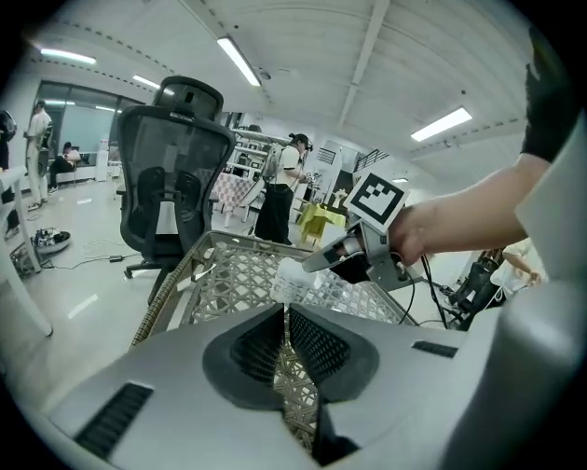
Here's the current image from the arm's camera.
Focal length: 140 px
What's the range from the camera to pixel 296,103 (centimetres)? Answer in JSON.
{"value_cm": 262.7}
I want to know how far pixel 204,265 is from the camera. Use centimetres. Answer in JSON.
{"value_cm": 29.6}
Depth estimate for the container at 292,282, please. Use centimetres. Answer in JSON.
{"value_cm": 23.7}
